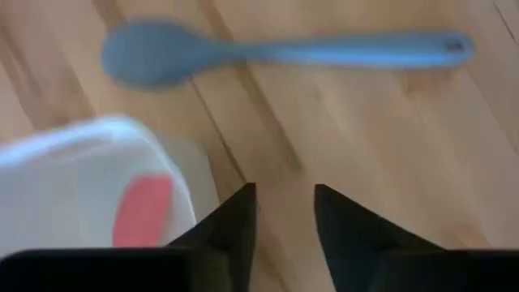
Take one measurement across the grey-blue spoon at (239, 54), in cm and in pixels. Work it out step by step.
Physical span ≈ 27.8 cm
Opposite edges: (101, 54), (473, 54)
Span in pixels = 473 - 101 = 372 px
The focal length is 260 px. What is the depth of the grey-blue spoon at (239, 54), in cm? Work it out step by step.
Depth = focal length * physical span / span in pixels = 260 * 27.8 / 372 = 19.4 cm
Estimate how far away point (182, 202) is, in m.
0.198
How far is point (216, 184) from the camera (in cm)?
20.5
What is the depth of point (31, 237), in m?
0.215
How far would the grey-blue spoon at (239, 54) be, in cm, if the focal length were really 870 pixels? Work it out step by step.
Depth = focal length * physical span / span in pixels = 870 * 27.8 / 372 = 65.0 cm
